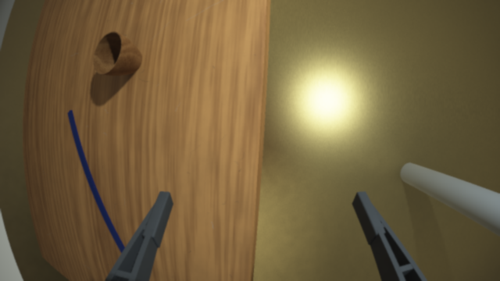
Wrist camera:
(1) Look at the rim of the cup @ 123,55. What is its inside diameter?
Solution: About 47 millimeters.
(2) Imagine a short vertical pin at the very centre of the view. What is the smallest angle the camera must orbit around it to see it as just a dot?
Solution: About 13 deg.
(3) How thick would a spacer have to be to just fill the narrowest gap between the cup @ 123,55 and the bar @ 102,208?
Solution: About 126 millimeters.
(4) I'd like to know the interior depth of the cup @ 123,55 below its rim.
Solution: About 42 millimeters.
